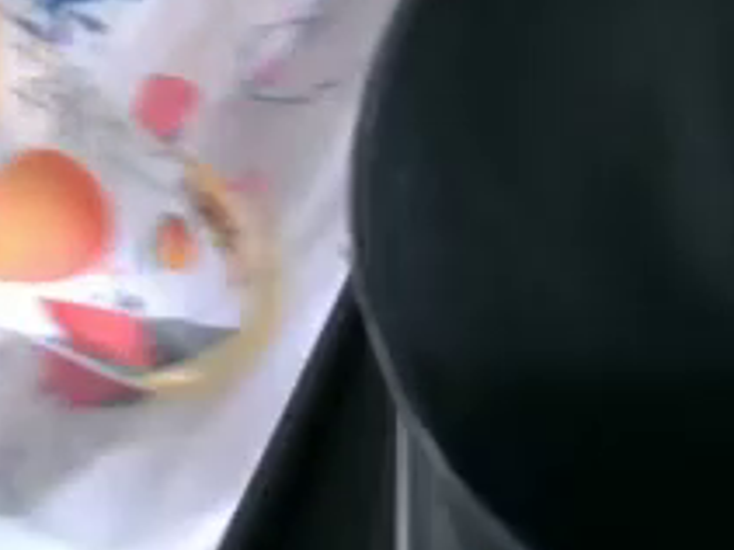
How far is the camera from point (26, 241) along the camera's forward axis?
299 mm

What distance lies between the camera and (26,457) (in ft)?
1.26

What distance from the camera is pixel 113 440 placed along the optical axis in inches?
14.25

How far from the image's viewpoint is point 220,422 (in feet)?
1.08

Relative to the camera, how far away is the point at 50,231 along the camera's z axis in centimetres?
30.1

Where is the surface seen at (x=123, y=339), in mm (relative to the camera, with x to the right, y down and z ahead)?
(-69, 19, 339)

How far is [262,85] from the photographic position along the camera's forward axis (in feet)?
1.33

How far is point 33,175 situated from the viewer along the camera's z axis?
292mm

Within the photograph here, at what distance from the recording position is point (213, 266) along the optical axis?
0.34 m

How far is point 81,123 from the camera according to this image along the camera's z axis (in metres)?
0.31

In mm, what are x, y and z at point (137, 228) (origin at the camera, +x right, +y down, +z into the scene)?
(-61, -12, 319)
